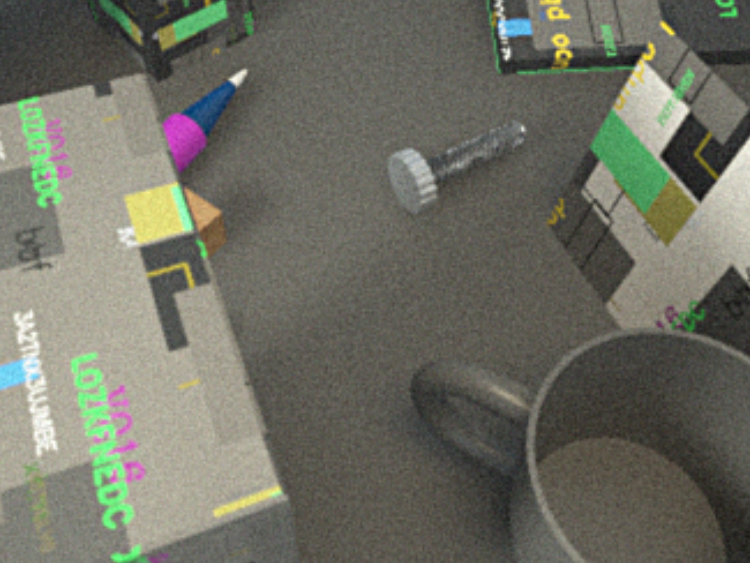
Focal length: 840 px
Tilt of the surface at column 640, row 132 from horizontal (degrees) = 77
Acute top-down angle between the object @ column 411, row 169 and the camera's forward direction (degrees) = 56
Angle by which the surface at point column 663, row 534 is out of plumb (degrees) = 90
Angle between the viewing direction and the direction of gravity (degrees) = 34
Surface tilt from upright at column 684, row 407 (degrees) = 6
